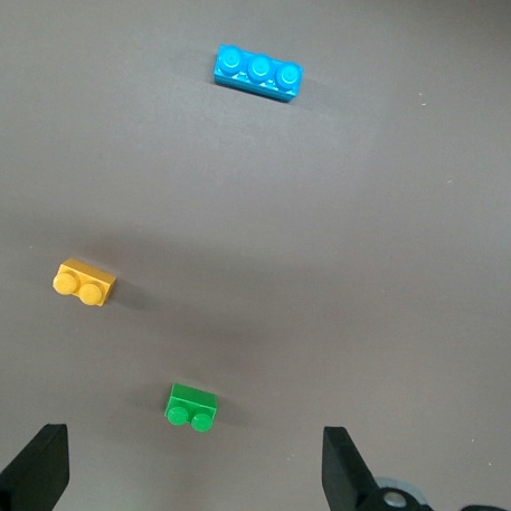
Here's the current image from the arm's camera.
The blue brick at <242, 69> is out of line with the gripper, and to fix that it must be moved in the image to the left.
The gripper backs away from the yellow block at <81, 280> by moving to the right.
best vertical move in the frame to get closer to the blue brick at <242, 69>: up
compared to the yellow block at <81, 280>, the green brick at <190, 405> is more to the right in this shot.
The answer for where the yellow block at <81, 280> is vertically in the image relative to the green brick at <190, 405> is up.
